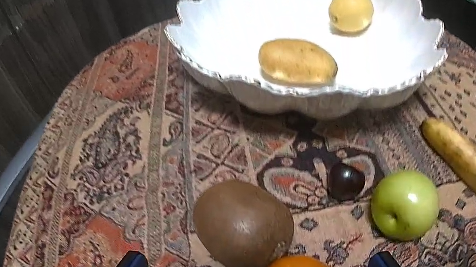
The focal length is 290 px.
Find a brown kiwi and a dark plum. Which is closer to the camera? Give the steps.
Brown kiwi: at (243, 226), depth ≈ 15.6 cm
Dark plum: at (346, 181), depth ≈ 19.6 cm
Comparison: 15.6 < 19.6
Closer to the camera: brown kiwi
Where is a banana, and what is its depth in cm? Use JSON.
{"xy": [462, 161], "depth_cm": 19.2}
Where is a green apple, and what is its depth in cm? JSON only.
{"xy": [405, 205], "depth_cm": 16.1}
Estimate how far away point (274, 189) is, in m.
0.218
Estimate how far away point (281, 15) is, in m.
0.334
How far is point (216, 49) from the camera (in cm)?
29.0
